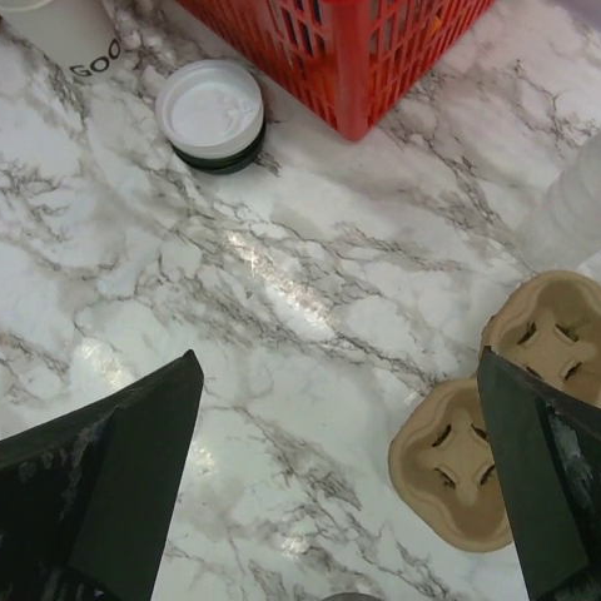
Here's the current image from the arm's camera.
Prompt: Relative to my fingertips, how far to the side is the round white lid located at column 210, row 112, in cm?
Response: left by 12.4 cm

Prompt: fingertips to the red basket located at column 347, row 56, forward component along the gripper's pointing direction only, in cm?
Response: around 25.1 cm

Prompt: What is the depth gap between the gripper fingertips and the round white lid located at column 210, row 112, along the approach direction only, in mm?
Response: around 336 mm

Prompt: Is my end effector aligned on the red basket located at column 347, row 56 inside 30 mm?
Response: yes

